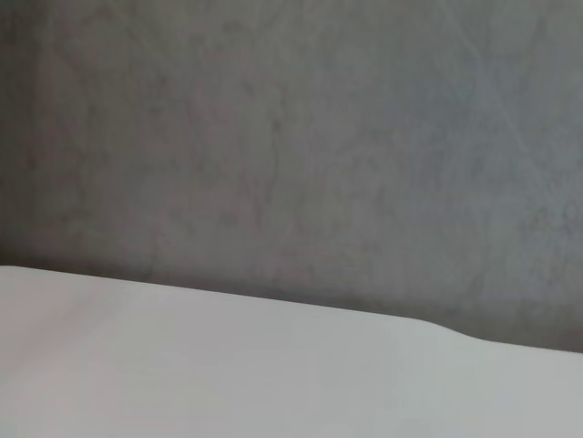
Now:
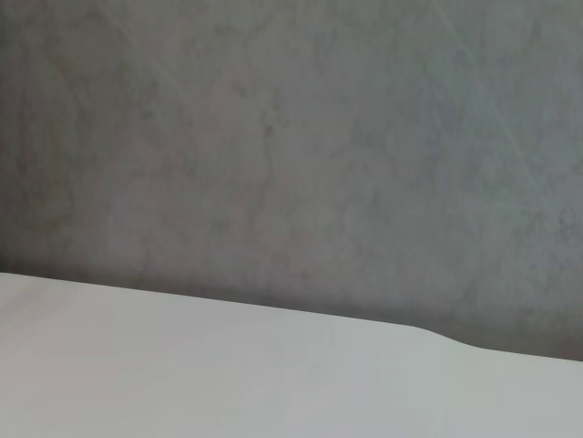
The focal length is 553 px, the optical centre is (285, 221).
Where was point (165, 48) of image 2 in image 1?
[174, 46]
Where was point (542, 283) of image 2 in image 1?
[545, 277]
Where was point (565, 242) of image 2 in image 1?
[568, 237]
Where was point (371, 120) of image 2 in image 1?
[377, 117]
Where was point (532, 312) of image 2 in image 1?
[535, 306]
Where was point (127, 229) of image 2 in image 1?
[136, 224]
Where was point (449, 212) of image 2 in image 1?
[454, 207]
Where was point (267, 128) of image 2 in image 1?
[274, 124]
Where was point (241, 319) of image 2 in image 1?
[249, 313]
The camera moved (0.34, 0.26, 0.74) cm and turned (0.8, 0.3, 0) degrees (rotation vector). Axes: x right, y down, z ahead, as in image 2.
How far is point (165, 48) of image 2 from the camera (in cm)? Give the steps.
In image 1: (174, 46)
Lens distortion: small
Corrected for the turn = (174, 46) rotated by (-0.8, -0.3, 0) degrees = (171, 54)
Parallax in x = 171 - 165 = 6 px, too small to triangulate
Depth: about 44.5 cm
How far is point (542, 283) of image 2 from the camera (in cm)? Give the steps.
In image 1: (545, 277)
Lens distortion: small
Corrected for the turn = (545, 277) rotated by (-0.8, -0.3, 0) degrees = (542, 285)
Parallax in y = 285 - 283 = 2 px, too small to triangulate
Depth: about 48.2 cm
